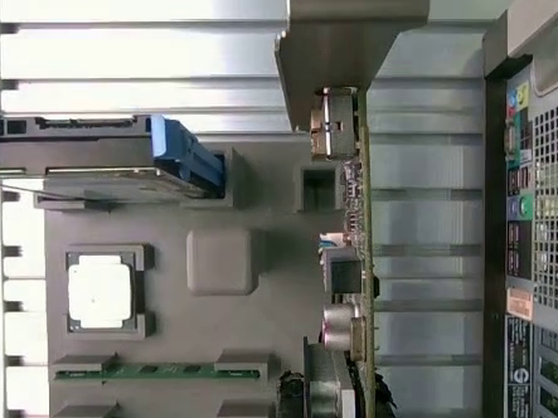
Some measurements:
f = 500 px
(1) Tell me the distance between the camera and the point at (338, 175). Report lengths in centimetres.
Solution: 31.1
(2) depth of the point at (233, 364)
Report lengths in centimetres.
Solution: 32.3
(3) So how far away from us is the point at (10, 207) in this picture in centimetres?
Solution: 37.0
